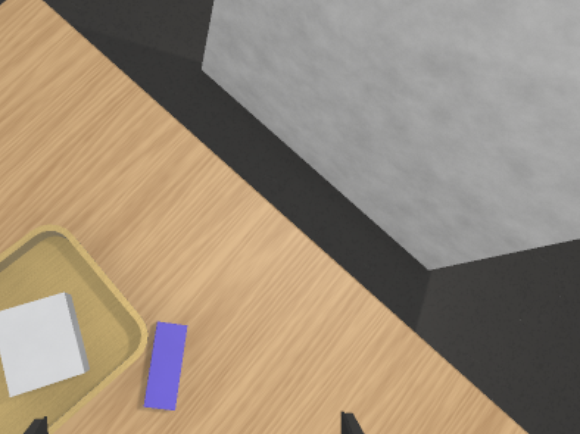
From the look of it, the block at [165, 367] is 430 millimeters from the camera.
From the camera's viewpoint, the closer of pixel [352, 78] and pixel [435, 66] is pixel [435, 66].
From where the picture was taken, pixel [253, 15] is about 921 millimeters away.
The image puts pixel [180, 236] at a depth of 468 millimeters.
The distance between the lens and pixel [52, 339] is 391 millimeters.
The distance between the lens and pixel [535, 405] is 1256 millimeters.
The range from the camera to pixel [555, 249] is 1349 millimeters.
